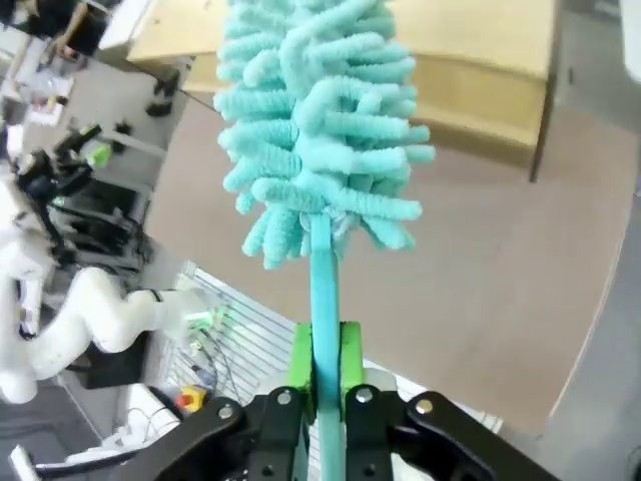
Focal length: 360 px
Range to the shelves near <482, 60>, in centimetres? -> Roughly 30.6 cm.
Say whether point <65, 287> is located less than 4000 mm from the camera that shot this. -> Yes.
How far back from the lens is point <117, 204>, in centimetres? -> Roughly 233.5 cm.
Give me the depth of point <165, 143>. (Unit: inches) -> Roughly 97.7 in.
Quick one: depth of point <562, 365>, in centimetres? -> Roughly 50.7 cm.
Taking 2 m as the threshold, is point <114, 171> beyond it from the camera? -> Yes.
